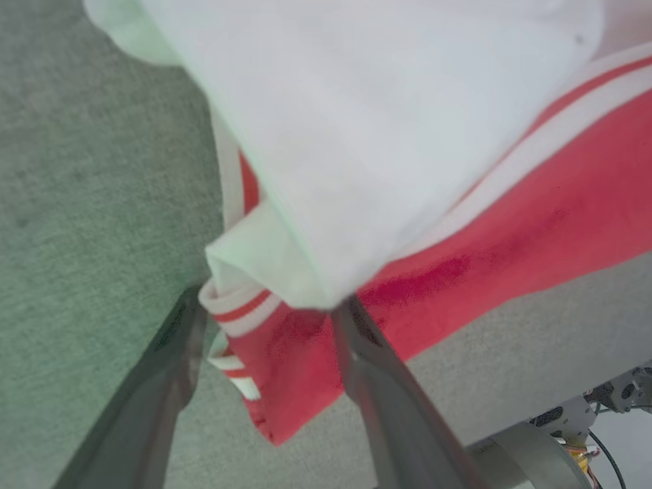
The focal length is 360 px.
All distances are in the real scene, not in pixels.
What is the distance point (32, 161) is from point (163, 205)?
2.9 centimetres

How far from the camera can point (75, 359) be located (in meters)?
0.086

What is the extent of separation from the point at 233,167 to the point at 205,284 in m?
0.032

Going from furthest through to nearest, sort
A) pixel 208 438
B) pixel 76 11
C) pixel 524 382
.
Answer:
pixel 524 382
pixel 208 438
pixel 76 11

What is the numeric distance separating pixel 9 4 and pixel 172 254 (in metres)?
0.060

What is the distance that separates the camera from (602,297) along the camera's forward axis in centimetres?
16.3

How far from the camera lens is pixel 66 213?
75mm

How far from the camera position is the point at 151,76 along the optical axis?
7.5 cm

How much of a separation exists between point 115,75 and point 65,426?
0.311ft

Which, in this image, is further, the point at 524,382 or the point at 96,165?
the point at 524,382

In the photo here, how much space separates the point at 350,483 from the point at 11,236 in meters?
0.152

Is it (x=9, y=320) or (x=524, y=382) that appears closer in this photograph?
(x=9, y=320)

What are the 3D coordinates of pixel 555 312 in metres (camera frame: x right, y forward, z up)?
(0.091, 0.156, -0.028)

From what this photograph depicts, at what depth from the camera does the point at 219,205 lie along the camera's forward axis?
0.088 metres

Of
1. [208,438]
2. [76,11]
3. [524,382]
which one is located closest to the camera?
[76,11]

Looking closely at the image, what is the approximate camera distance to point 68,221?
0.076 m

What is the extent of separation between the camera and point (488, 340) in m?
0.148

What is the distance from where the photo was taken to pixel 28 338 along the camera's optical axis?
8.0 cm

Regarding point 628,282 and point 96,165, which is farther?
point 628,282

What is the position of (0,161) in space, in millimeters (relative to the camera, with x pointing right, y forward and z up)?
(-69, 68, 18)

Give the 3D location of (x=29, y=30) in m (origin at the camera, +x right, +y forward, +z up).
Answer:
(-0.059, 0.065, 0.043)

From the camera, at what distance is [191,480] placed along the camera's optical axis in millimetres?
119

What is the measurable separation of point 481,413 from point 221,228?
0.467 feet
